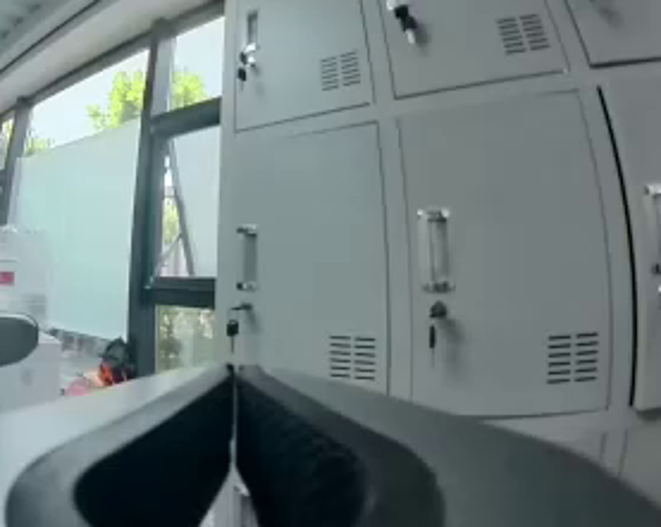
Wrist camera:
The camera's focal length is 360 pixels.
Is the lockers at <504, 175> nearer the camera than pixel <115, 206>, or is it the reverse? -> lockers at <504, 175>
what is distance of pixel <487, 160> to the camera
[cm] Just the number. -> 48.1
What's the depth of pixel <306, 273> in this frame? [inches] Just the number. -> 21.9
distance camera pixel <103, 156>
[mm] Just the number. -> 1813
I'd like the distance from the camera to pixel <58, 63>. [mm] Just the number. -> 1820
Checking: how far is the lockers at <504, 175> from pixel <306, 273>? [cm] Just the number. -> 31.2
